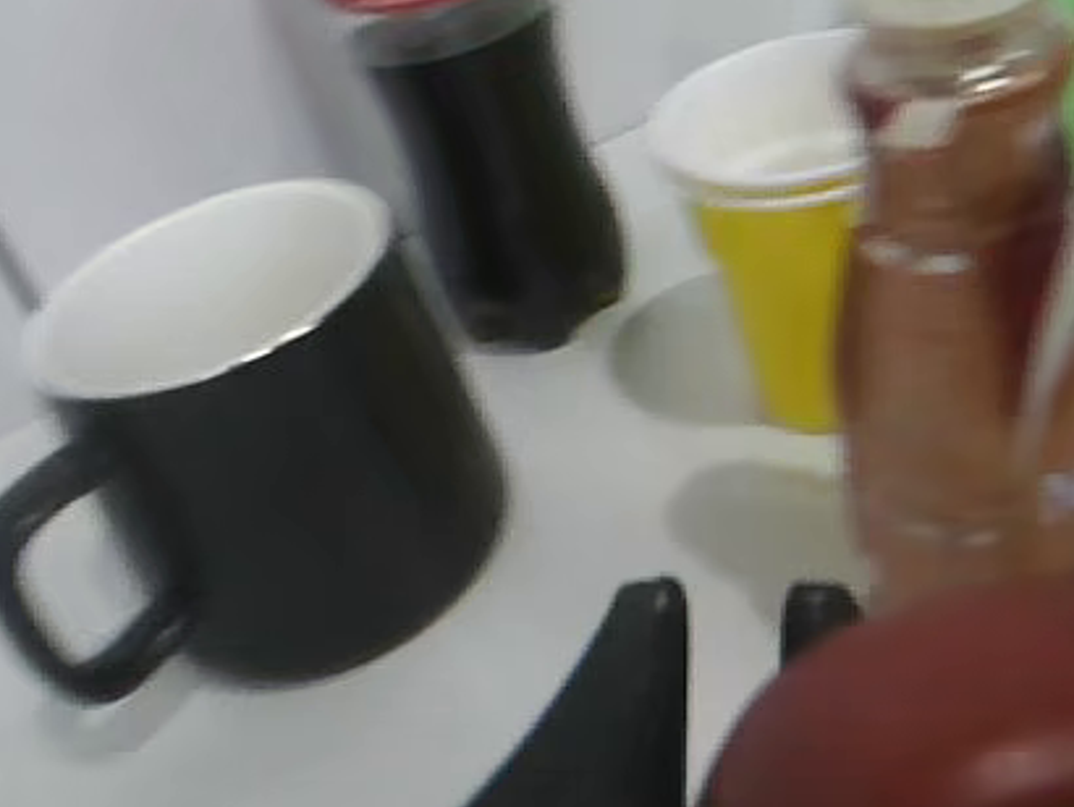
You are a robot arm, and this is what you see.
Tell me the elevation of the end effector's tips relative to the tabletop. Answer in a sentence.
I'd estimate 12.2 centimetres.
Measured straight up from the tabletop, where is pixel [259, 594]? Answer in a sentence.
Its height is 3.1 centimetres.
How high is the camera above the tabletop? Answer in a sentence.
It's 21.9 centimetres up.
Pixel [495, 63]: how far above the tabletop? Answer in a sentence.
Its height is 9.2 centimetres.
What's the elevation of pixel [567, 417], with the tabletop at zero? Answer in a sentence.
Its height is 0.0 centimetres.
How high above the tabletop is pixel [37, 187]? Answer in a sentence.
It's 6.8 centimetres up.
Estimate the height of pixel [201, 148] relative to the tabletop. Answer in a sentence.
It's 5.9 centimetres up.
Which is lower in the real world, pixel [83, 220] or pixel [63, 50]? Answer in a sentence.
It's pixel [83, 220].
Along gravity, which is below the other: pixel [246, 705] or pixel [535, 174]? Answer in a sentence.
It's pixel [246, 705].
